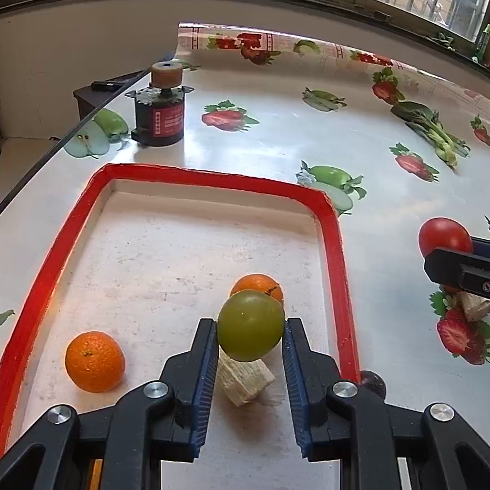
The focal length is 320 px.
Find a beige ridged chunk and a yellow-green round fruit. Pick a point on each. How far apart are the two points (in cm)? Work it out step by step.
Beige ridged chunk: pixel (244, 379), depth ≈ 16.5 cm
Yellow-green round fruit: pixel (251, 324), depth ≈ 11.1 cm
Gap in the image plane ≈ 4.6 cm
Depth gap = 16.5 − 11.1 = 5.4 cm
Total distance = √(gap in the image plane² + depth gap²) = √(4.6² + 5.4²) = 7.1 cm
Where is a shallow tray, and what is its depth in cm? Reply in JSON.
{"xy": [213, 177], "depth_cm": 27.5}
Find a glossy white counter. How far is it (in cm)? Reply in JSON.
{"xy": [265, 147], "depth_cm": 37.0}
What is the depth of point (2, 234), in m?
0.211
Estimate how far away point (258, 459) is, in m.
0.157
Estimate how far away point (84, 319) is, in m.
0.197
